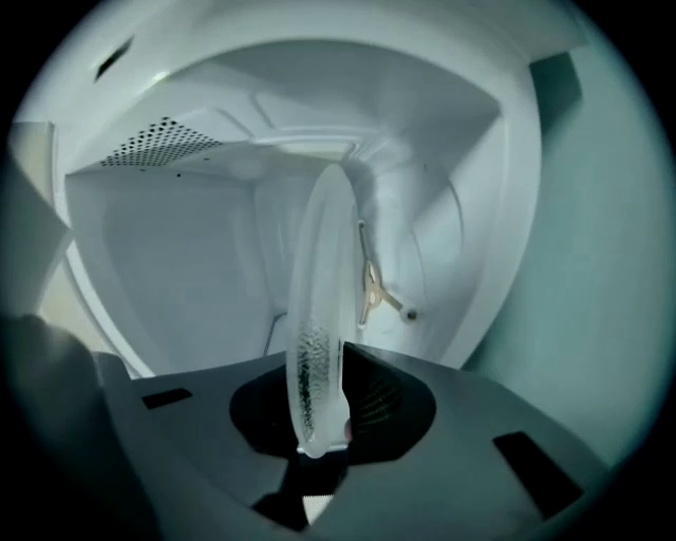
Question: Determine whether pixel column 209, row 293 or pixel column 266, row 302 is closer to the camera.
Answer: Should be pixel column 209, row 293.

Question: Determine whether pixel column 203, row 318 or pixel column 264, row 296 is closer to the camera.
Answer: Should be pixel column 203, row 318.

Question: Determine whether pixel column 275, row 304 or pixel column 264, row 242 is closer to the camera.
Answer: Should be pixel column 264, row 242.

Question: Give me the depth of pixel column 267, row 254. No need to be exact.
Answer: 32 cm from the camera.

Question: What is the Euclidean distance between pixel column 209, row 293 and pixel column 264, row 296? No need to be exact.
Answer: Around 16 cm.

